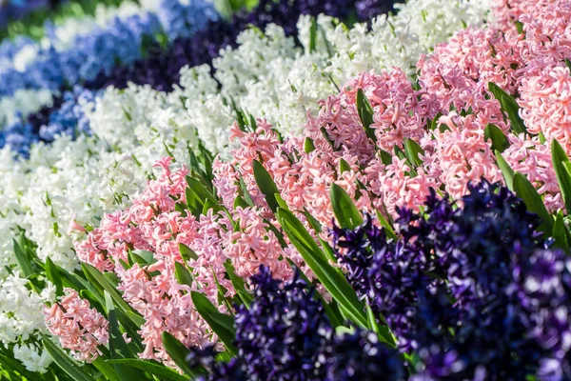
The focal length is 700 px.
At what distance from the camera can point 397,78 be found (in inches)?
119

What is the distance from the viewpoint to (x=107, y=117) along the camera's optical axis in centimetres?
502

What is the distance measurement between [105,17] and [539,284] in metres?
11.0

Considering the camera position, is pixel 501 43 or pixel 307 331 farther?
pixel 501 43

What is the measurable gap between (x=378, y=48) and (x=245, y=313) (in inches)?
98.5

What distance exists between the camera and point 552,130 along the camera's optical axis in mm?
2379

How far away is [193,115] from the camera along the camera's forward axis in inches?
159

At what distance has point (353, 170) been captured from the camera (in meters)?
2.51

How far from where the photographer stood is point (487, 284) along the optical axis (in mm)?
1541

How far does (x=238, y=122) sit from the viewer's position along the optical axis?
12.8 feet

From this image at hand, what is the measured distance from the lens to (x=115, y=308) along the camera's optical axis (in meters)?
2.59

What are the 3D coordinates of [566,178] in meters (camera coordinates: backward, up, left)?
(-2.25, 0.04, -0.90)

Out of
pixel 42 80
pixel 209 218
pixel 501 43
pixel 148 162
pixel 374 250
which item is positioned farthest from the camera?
pixel 42 80

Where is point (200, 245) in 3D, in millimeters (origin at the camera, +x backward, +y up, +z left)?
(-2418, -188, 293)

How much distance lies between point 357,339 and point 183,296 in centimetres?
93

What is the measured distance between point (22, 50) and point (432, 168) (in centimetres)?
1016

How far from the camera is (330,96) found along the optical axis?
2.90 m

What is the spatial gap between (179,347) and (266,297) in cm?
50

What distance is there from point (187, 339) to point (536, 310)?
117 centimetres

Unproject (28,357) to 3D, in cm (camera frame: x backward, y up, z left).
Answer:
(-282, -67, 103)

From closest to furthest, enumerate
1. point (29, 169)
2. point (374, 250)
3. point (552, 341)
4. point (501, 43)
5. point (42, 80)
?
1. point (552, 341)
2. point (374, 250)
3. point (501, 43)
4. point (29, 169)
5. point (42, 80)

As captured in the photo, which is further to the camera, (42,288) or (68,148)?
(68,148)

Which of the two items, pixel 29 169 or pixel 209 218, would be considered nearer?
pixel 209 218
